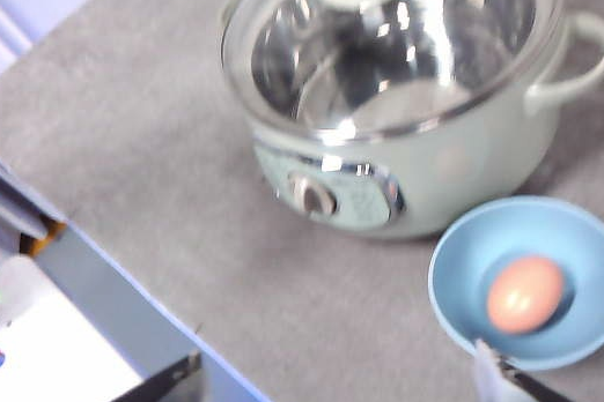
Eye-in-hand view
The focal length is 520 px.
### Turning the photo upside down by flipping it top to bottom, on which side would the egg @ 524,296 appear, right or left?
right

### If the egg @ 524,296 and the lid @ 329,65 traded places, would the lid then be on the right or left of the egg @ 524,296 in the photo?
right

### Would a person facing the camera need to reach to their left to get the steel pot @ 400,108?
yes

